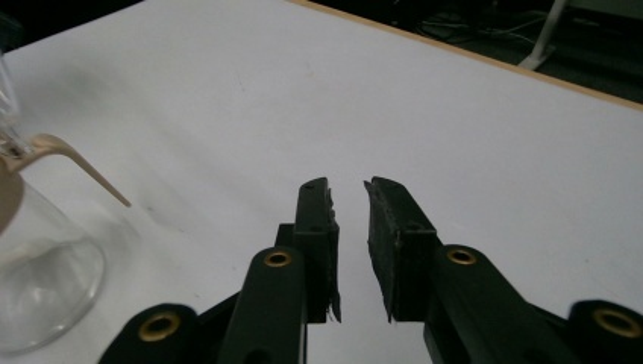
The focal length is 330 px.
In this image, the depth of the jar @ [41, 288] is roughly 212mm.
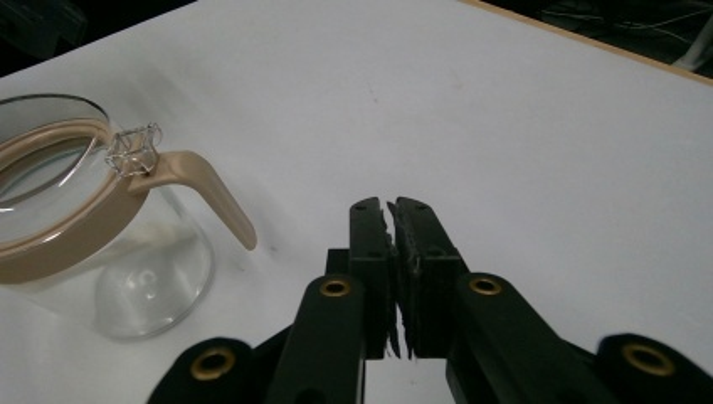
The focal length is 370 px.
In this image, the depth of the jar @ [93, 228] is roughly 140mm.
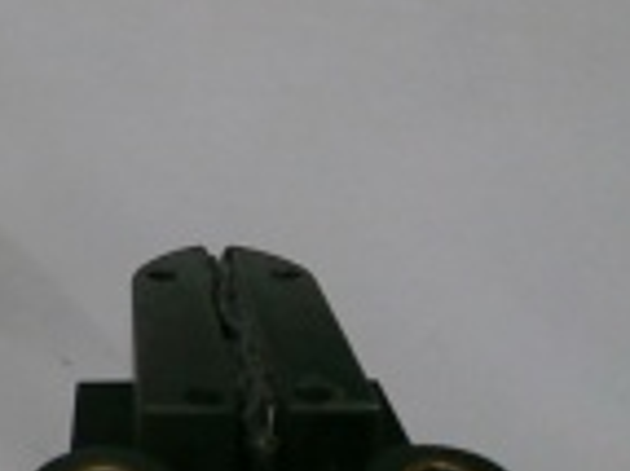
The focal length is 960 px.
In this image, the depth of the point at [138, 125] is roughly 264mm.
